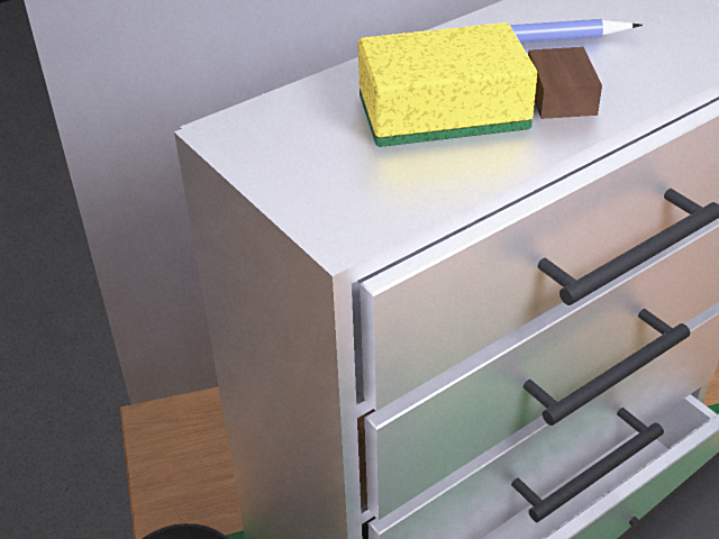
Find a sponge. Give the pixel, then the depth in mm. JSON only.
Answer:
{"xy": [445, 84], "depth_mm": 579}

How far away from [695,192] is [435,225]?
0.231 m

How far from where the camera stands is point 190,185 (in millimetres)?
634

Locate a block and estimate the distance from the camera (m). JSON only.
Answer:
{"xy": [565, 83], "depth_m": 0.608}

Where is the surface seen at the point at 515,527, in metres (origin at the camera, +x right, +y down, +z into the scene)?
(0.138, 0.229, 0.898)

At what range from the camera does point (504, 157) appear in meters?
0.589

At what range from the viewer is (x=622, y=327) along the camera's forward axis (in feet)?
2.365

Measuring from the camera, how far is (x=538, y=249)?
0.598 m

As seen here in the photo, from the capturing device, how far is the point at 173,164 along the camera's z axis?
44.05 inches

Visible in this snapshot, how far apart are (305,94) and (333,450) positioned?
225 millimetres

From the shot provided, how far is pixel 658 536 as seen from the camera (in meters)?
0.284

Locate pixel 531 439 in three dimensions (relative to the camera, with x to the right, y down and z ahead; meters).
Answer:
(0.124, 0.123, 0.729)

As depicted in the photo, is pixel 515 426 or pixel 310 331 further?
pixel 515 426

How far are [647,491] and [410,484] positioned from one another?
274mm

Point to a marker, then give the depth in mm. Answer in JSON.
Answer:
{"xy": [569, 29], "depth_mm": 683}

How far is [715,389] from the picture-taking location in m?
1.033

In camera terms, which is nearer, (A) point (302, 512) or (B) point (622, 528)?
(A) point (302, 512)

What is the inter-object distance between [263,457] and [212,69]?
472mm

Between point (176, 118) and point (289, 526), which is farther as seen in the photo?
point (176, 118)

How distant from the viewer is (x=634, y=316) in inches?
28.44
